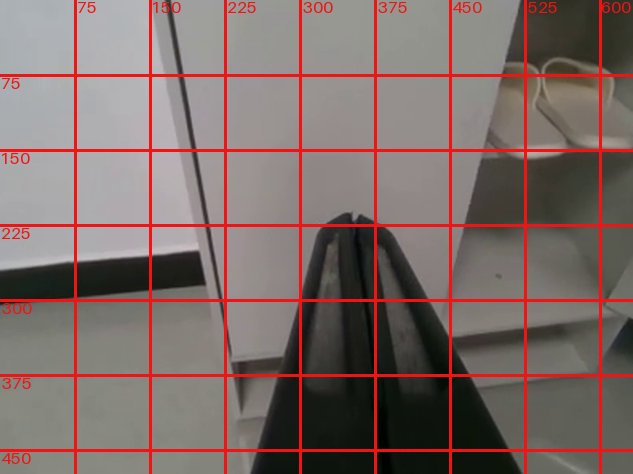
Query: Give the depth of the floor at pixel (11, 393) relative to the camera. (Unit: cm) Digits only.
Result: 55.3
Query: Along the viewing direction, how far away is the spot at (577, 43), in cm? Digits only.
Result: 53.5
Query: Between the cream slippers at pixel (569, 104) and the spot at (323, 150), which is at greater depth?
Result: cream slippers at pixel (569, 104)
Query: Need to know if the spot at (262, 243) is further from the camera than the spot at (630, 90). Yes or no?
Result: no
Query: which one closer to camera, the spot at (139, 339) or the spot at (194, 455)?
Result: spot at (194, 455)
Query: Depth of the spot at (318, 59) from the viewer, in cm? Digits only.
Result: 29.2
